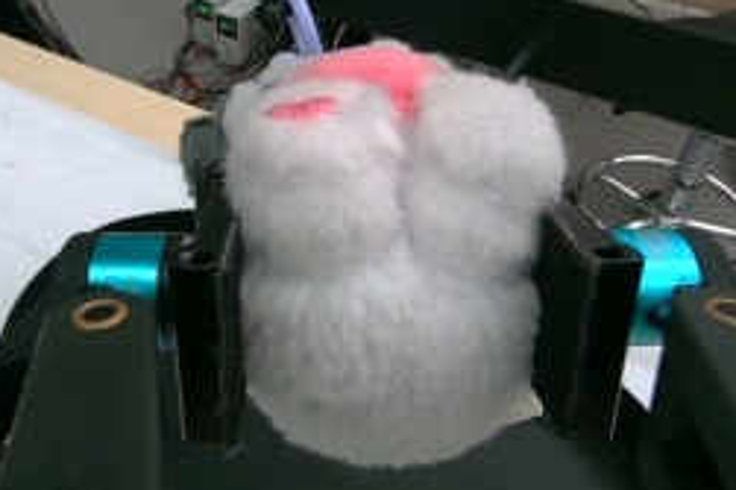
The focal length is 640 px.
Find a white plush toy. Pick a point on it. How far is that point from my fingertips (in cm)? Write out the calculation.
Where the fingertips would meet: pixel (358, 218), depth ≈ 11.2 cm
White plush toy: pixel (391, 256), depth ≈ 8.2 cm
Forward = object depth - fingertip depth = 8.2 - 11.2 = -3.0 cm
Right of the fingertips ≈ 0.2 cm
Down from the fingertips ≈ 0.3 cm
Distance = sqrt(forward^2 + right^2 + down^2) = sqrt((-3.0)^2 + 0.2^2 + 0.3^2) = 3.0 cm
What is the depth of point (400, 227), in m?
0.083
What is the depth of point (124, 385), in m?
0.058
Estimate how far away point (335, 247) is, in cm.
8.0
